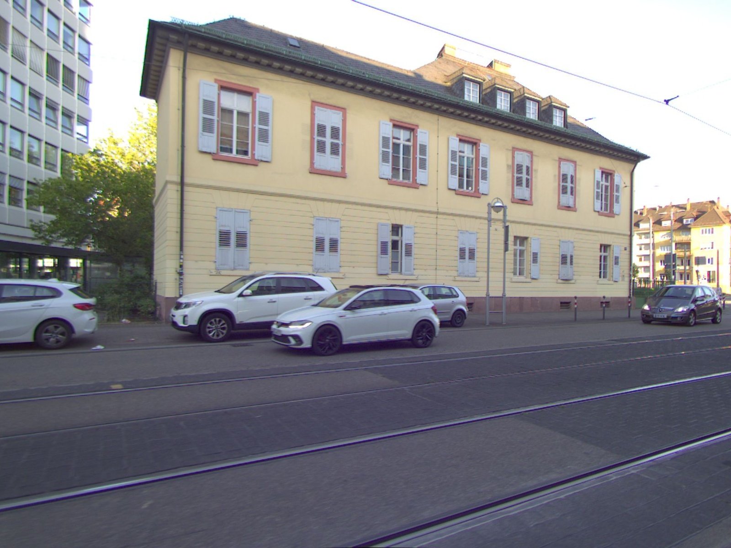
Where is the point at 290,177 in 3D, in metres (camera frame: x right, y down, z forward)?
(-2.73, -3.39, 16.60)

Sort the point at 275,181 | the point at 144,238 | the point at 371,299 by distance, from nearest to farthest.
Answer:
the point at 371,299 < the point at 275,181 < the point at 144,238

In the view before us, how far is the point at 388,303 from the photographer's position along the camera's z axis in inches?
411

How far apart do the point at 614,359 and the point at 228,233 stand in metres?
12.2

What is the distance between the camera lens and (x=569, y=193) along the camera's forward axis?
79.4ft

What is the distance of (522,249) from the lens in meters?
22.8

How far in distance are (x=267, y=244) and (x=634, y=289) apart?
23.3 metres

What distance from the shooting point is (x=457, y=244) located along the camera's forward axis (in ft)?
67.1

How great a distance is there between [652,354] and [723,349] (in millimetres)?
2123

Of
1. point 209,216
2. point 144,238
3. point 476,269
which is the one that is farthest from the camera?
point 144,238

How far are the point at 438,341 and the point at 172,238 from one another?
9.24 meters

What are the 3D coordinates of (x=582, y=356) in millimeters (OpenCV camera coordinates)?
(4114, 1504, 8406)

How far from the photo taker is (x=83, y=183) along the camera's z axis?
81.3ft

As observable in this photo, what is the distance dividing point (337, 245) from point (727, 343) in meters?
12.3

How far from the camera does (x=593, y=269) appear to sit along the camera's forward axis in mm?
25389

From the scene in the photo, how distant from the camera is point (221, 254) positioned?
15417mm

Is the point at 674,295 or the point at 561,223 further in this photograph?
the point at 561,223

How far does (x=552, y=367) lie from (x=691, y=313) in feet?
45.9

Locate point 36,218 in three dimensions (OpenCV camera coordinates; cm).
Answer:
(-1977, -321, 2757)

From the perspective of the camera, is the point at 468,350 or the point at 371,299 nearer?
the point at 468,350

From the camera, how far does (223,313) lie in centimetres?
1144

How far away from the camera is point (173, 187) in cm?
1475
